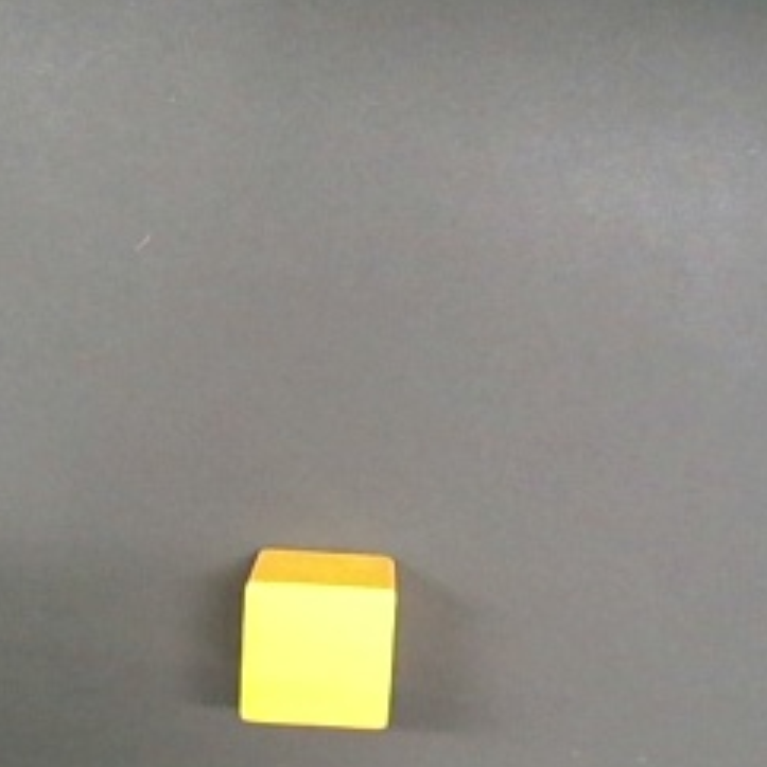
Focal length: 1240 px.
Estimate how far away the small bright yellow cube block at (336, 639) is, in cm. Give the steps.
Real size ≈ 5.0 cm
Opposite edges: (242, 634), (391, 643)
Size in pixels = √((391 - 242)² + (643 - 634)²) = 149 px
Depth = focal length × real size / size in pixels = 1240 × 5.0 / 149 = 41.6 cm
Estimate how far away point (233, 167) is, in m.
0.43
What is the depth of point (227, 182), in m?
0.43
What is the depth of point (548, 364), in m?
0.45
